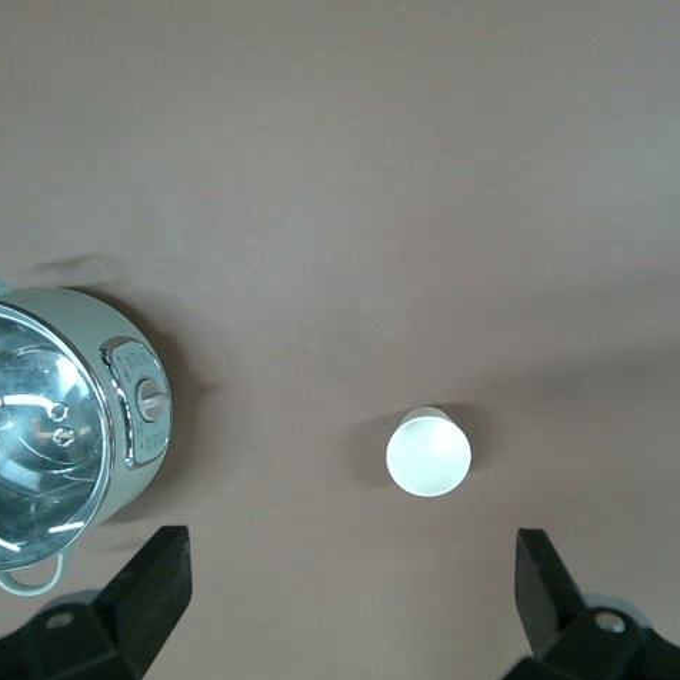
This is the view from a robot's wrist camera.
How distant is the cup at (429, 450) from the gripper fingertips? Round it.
Approximately 35 cm.
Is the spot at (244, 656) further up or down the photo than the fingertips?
Down.
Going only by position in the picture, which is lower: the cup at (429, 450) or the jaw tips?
The jaw tips.
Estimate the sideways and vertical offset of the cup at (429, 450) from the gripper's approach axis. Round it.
5 cm to the right; 6 cm down.
